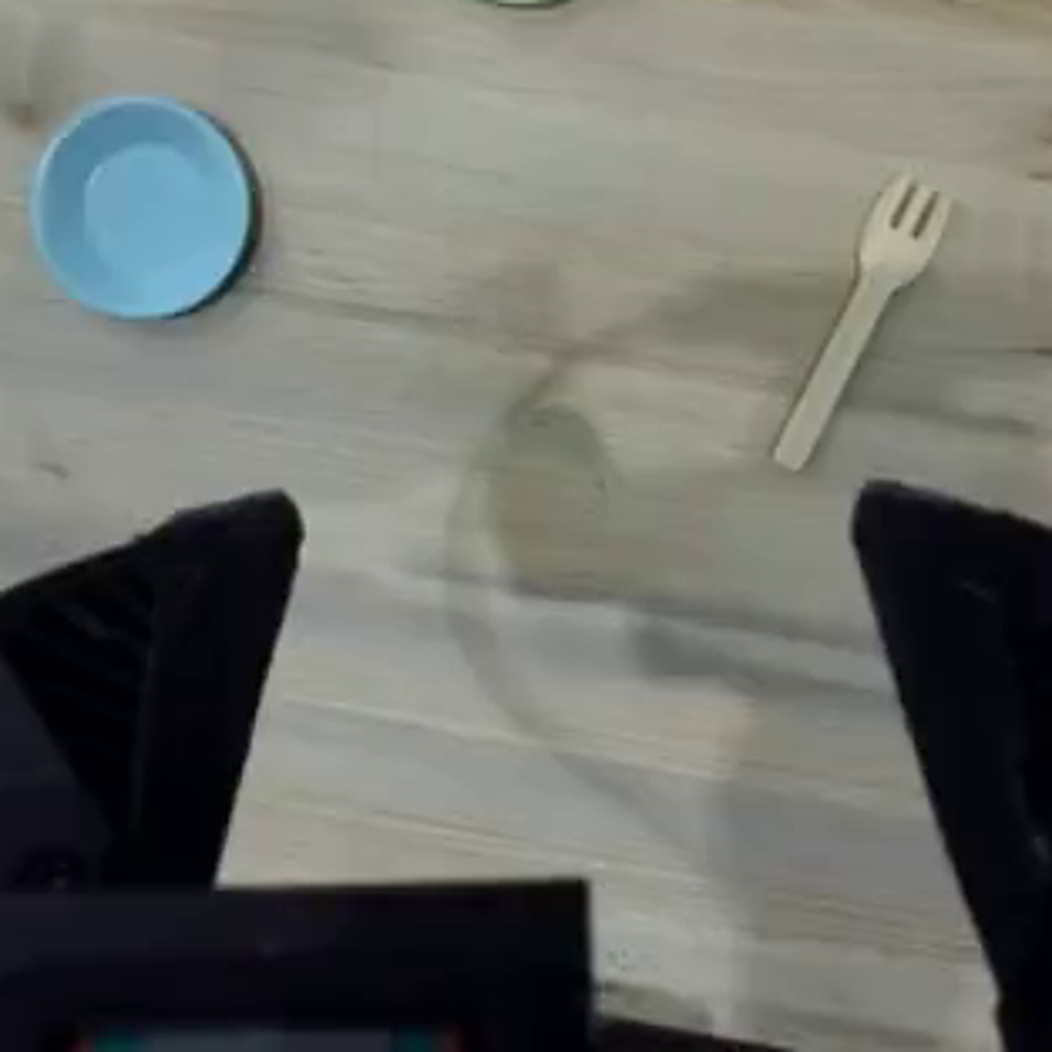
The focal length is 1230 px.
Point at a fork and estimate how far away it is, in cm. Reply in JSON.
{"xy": [905, 226], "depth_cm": 43.9}
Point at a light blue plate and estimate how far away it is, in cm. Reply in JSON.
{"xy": [142, 179], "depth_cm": 44.4}
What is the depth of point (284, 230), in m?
0.45
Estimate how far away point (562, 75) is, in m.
0.44
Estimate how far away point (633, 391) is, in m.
0.45
